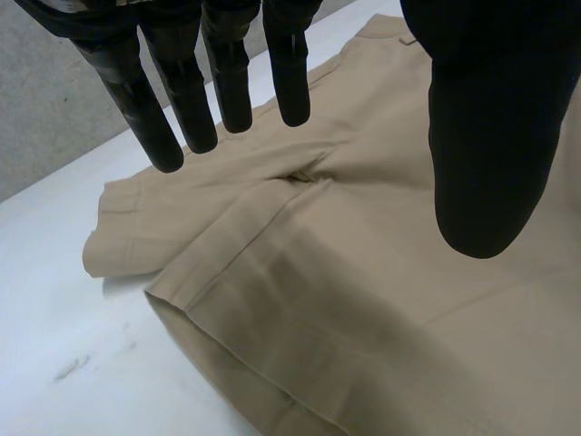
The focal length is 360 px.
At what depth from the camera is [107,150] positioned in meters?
0.678

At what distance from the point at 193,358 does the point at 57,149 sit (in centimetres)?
64.9

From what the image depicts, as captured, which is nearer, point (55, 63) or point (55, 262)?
point (55, 262)

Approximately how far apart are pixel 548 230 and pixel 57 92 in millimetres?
774

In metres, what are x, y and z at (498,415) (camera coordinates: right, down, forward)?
(0.091, 0.085, 0.155)

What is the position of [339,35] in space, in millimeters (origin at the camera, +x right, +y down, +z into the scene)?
(102, -391, 748)

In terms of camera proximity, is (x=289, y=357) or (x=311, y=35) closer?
(x=289, y=357)

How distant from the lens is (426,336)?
189 mm

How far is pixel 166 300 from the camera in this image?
0.269 metres

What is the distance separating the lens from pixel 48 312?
1.052 feet

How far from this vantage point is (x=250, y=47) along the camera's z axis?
2.649 ft

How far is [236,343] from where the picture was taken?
224 mm

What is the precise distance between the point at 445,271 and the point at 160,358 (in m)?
0.192

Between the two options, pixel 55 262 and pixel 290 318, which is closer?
pixel 290 318

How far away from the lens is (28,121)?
0.648m

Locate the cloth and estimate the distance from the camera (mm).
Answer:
[363,300], 216 mm

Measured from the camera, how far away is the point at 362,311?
8.31 inches

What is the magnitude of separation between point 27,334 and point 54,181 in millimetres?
440
